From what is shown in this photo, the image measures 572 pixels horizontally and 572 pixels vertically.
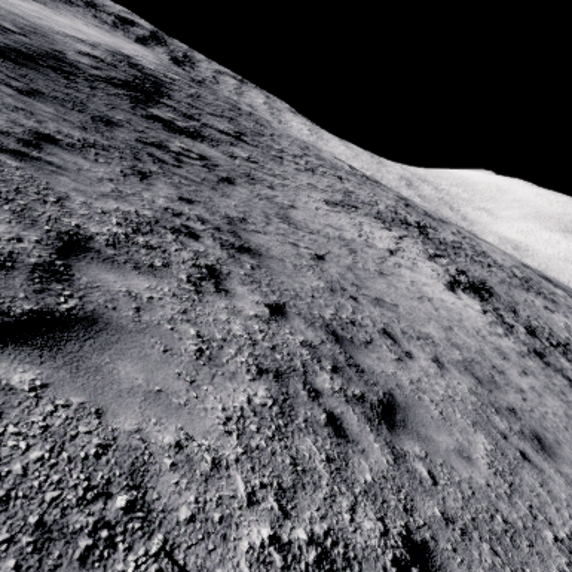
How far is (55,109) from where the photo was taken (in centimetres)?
1034

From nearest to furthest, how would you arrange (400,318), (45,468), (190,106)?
(45,468) < (400,318) < (190,106)

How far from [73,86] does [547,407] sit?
15120 millimetres

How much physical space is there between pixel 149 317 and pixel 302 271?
19.8 ft

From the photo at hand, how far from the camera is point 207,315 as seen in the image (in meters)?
5.07

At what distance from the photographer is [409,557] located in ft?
11.7

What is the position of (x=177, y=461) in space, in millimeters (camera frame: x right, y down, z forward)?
(-661, 1030, 2878)

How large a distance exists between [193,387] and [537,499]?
15.6ft

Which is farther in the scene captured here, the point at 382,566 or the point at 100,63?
the point at 100,63

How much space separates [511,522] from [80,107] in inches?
489

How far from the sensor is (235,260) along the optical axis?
7.75 m

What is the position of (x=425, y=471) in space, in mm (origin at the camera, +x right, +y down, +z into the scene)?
(1317, 1775, 5009)

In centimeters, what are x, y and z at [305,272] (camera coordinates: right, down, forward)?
(35, -32, 1006)

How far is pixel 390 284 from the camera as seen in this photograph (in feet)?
46.9

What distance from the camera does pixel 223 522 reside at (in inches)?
107

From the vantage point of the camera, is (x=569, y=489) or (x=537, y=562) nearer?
(x=537, y=562)

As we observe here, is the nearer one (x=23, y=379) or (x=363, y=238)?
(x=23, y=379)

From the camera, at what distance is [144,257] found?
549 centimetres

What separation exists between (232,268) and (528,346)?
13890mm

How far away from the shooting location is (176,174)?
451 inches

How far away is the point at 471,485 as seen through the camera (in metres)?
5.44

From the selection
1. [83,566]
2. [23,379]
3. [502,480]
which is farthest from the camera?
[502,480]

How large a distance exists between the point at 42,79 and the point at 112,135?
314cm
